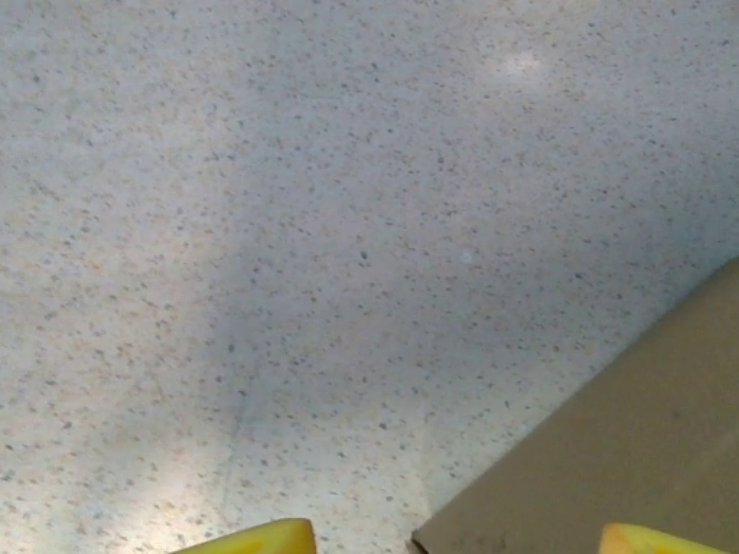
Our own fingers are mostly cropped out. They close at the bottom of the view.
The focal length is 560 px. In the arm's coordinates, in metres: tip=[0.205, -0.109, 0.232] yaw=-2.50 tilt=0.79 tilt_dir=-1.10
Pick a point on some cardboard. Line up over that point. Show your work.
Cardboard: at (723, 436)
Going straight down, the gripper lands at: (388, 528)
Error right in the picture ≈ 0.104 m
Error up in the picture ≈ 0.032 m
Picture right, in the arm's axes = (cos(yaw), sin(yaw)) = (cos(-2.50), sin(-2.50)) = (-0.801, -0.598)
Picture up, in the arm's axes = (-sin(yaw), cos(yaw)) = (0.598, -0.801)
Move = error right × picture right + error up × picture up = 0.104 × (-0.801, -0.598) + 0.032 × (0.598, -0.801) = (-0.064, -0.088) m
New position = tip + move = (0.205, -0.109) + (-0.064, -0.088) = (0.141, -0.197) m
Distance to move = √((-0.064)² + (-0.088)²) = 0.109 m
Lined up before moving (within 0.02 m)? 0.109 ≥ 0.02, so no
